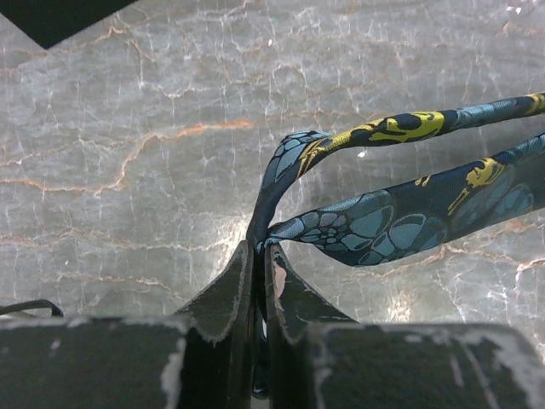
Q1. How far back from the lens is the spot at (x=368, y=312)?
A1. Approximately 23.6 centimetres.

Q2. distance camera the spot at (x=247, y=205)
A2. I'd estimate 25.2 centimetres.

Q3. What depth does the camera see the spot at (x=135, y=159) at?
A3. Maybe 26.3 centimetres.

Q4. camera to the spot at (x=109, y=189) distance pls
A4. Roughly 26.1 centimetres.

